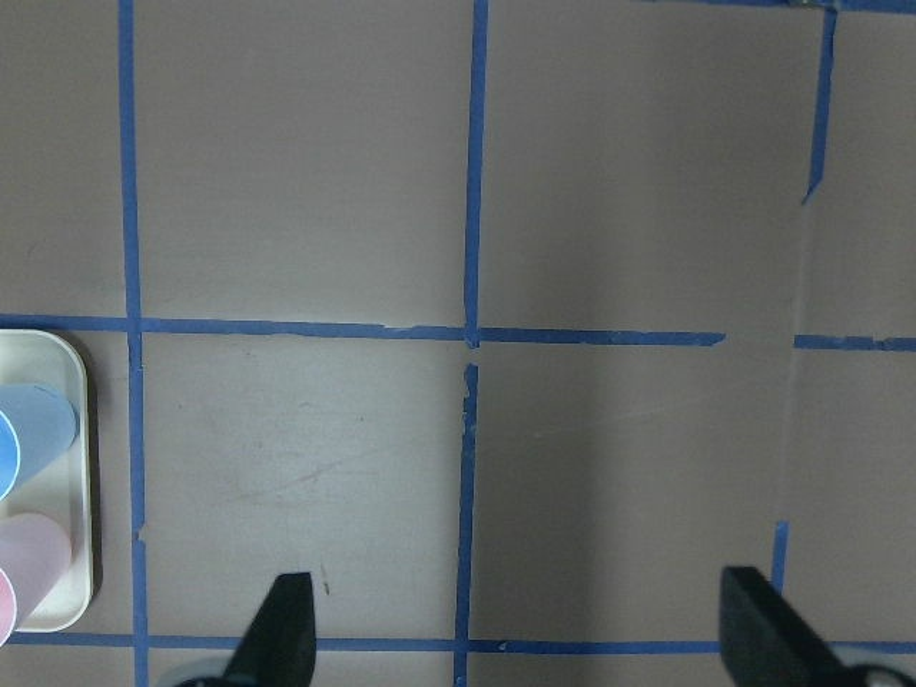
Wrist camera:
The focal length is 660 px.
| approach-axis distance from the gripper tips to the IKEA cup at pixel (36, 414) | 258 millimetres |
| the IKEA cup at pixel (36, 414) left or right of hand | Left |
